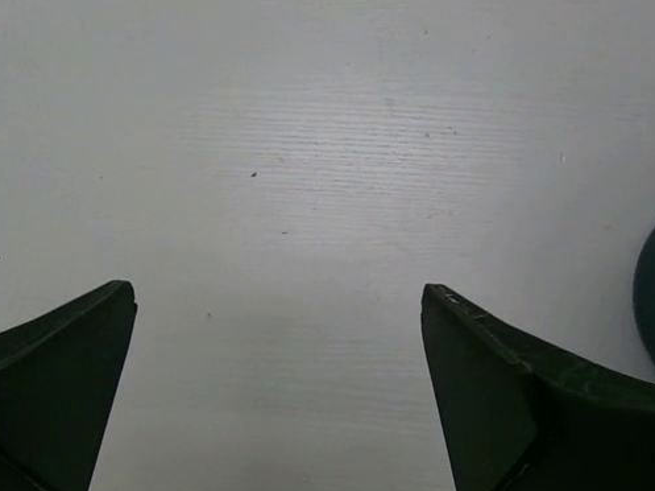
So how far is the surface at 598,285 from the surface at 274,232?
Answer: 215 millimetres
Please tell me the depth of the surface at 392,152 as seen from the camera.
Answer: 351 millimetres
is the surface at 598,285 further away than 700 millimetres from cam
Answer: Nope
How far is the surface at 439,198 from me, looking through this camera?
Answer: 350 millimetres
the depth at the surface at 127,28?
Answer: 353 millimetres
